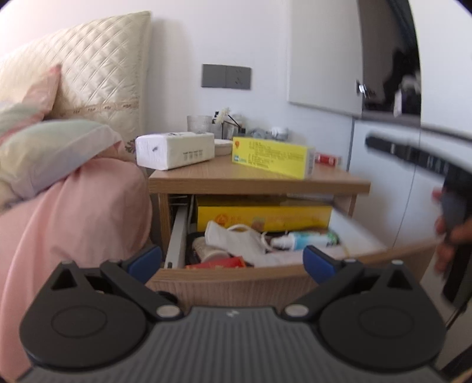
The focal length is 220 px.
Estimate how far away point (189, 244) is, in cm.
34.2
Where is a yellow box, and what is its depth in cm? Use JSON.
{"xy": [292, 160], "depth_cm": 34.3}
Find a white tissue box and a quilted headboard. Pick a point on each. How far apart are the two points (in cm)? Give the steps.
White tissue box: at (168, 150), depth: about 33.1 cm
Quilted headboard: at (102, 56), depth: about 45.2 cm
Gap across the image: about 43.7 cm
Depth gap = 45.2 - 33.1 = 12.1 cm
Distance = sqrt(gap across the image^2 + depth gap^2) = sqrt(43.7^2 + 12.1^2) = 45.3 cm
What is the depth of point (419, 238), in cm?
48.7
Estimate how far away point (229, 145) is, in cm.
53.1
